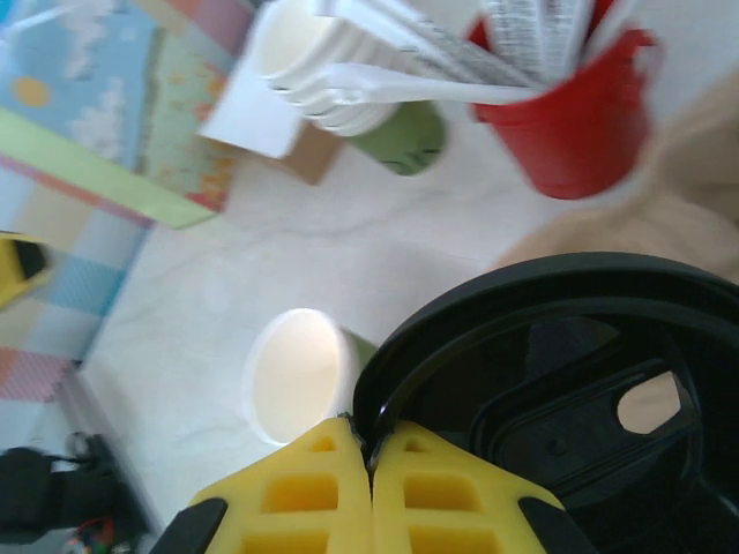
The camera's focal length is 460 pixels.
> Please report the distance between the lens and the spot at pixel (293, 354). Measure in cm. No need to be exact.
32 centimetres
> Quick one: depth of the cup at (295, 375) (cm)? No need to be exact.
32 centimetres
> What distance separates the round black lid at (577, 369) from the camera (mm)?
93 millimetres
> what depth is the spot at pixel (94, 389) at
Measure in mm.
695 millimetres
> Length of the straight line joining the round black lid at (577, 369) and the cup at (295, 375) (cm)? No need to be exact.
26 centimetres
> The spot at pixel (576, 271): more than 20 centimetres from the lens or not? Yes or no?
no
